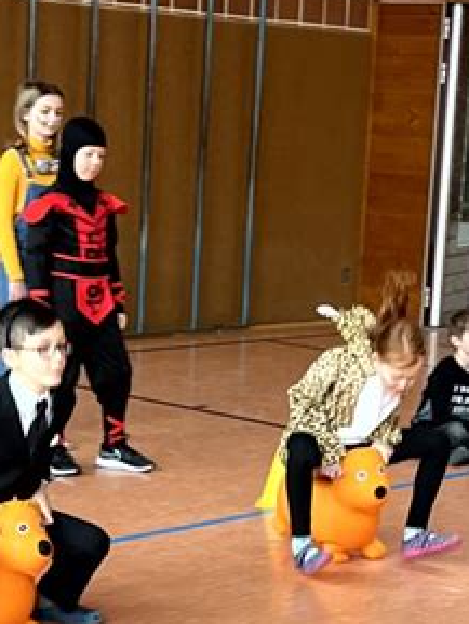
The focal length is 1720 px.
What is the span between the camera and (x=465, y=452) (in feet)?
22.0

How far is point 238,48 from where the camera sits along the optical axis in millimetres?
10700

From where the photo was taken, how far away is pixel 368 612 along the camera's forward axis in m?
4.57

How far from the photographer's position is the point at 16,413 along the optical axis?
4.09m

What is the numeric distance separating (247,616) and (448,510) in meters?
1.61

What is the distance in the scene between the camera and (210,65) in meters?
10.5

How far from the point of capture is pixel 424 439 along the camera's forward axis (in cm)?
516

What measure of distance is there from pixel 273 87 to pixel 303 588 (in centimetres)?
657

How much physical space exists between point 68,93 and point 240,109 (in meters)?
1.42

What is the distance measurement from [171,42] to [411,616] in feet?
20.5

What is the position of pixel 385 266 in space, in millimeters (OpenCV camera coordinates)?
(1019, -304, 11621)

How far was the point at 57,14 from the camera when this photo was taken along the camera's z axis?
31.5ft

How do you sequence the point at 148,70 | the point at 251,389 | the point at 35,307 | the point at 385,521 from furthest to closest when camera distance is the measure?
the point at 148,70 > the point at 251,389 > the point at 385,521 > the point at 35,307

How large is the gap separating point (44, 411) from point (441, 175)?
7580 mm

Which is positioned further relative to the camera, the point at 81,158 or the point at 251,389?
the point at 251,389

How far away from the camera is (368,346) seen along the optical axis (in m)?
5.01

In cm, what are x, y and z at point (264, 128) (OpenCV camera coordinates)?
(19, -115, 1096)

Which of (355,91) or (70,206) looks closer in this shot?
(70,206)

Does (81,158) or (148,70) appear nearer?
(81,158)

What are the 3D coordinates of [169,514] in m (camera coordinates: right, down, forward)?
(-0.21, 0.66, 5.59)

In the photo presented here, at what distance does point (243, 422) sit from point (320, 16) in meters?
4.50

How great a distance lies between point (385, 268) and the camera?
11604mm

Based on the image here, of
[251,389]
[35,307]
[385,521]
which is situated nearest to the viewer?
[35,307]
